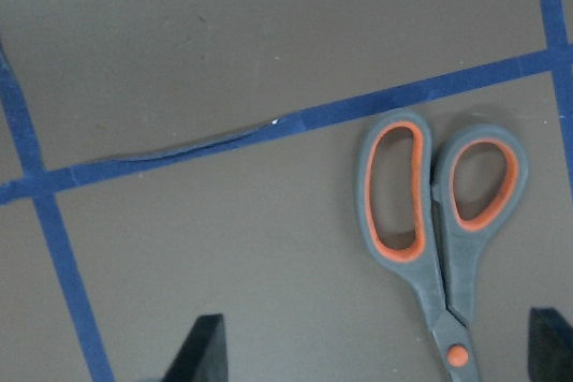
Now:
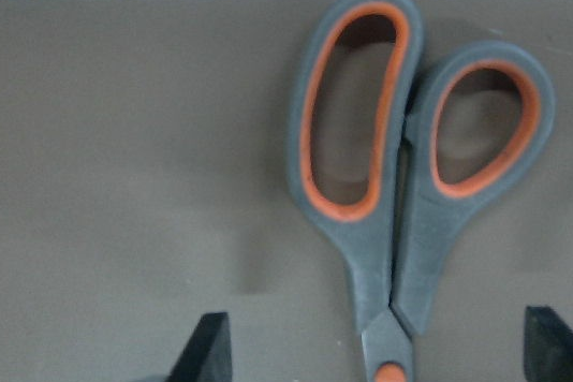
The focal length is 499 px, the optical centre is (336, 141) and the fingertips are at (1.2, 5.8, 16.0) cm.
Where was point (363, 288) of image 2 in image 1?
[427, 301]
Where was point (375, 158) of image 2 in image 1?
[417, 217]
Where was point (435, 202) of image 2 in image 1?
[462, 236]
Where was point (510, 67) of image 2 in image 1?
[492, 140]
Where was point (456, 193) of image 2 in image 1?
[474, 228]
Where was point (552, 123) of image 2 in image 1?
[527, 169]
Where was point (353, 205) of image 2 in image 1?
[409, 249]
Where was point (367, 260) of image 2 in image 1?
[426, 282]
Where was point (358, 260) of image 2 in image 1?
[420, 284]
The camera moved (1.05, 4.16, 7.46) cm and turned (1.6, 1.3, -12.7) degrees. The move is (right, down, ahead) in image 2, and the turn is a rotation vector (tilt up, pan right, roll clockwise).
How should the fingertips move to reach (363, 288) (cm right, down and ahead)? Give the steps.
Match in image 1: (427, 301)
Lens distortion: small
Corrected for the turn = (427, 301) rotated by (-1.6, -1.3, 12.7) degrees = (377, 331)
Shift in y = 331 - 288 = 43 px
Pixels from centre = 331 - 141 = 190 px
Depth = (focal length · move down - pixels from centre · move ahead) / shift = (499 · 4.16 - 190 · 7.46) / 43 = (2075.84 - 1417.4) / 43 = 658.44 / 43 = 15.3 cm
Right of the camera = (x - centre x) · depth / focal length = (363 - 336) · 15.3 / 499 = 0.8 cm
Down from the camera = (y - centre y) · depth / focal length = (288 - 141) · 15.3 / 499 = 4.5 cm
From the fingertips = (right, down, depth) - fingertips = (0.8, 4.5, 15.3) - (1.2, 5.8, 16.0) = (-0.4, -1.3, -0.7) cm
Between the fingers? maybe
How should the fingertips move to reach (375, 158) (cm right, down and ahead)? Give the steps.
Match in image 1: (417, 217)
Lens distortion: small
Corrected for the turn = (417, 217) rotated by (-1.6, -1.3, 12.7) degrees = (386, 246)
Shift in y = 246 - 158 = 88 px
Pixels from centre = 246 - 141 = 105 px
Depth = (focal length · move down - pixels from centre · move ahead) / shift = (499 · 4.16 - 105 · 7.46) / 88 = (2075.84 - 783.3) / 88 = 1292.54 / 88 = 14.7 cm
Right of the camera = (x - centre x) · depth / focal length = (375 - 336) · 14.7 / 499 = 1.1 cm
Down from the camera = (y - centre y) · depth / focal length = (158 - 141) · 14.7 / 499 = 0.5 cm
From the fingertips = (right, down, depth) - fingertips = (1.1, 0.5, 14.7) - (1.2, 5.8, 16.0) = (-0.1, -5.3, -1.3) cm
Between the fingers? no
